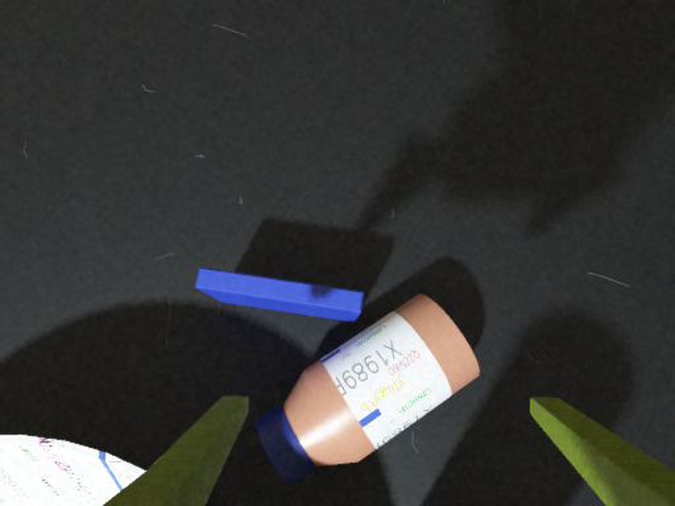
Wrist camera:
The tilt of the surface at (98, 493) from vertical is 38 degrees.
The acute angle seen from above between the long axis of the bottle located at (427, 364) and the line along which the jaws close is 33 degrees.
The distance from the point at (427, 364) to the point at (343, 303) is 0.042 m.
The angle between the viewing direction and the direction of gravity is 14 degrees.
